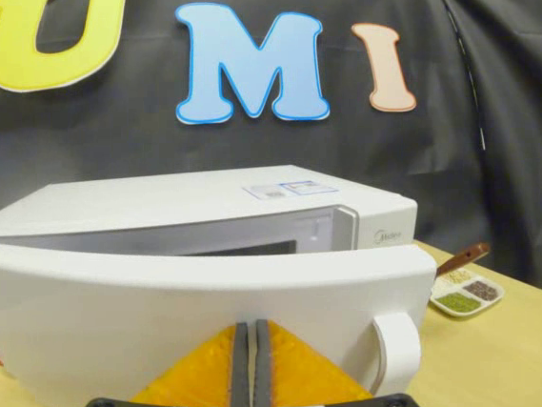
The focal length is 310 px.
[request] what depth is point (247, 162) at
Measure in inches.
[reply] 25.2 inches.
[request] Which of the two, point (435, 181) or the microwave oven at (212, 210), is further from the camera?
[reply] Point (435, 181).
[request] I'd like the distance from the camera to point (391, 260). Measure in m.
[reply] 0.157 metres.
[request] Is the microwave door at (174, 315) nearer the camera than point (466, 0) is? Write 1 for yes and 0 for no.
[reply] 1
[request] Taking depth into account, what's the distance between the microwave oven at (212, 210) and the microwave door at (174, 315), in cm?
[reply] 13.4 centimetres.
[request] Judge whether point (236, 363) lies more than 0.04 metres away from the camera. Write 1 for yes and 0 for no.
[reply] 1
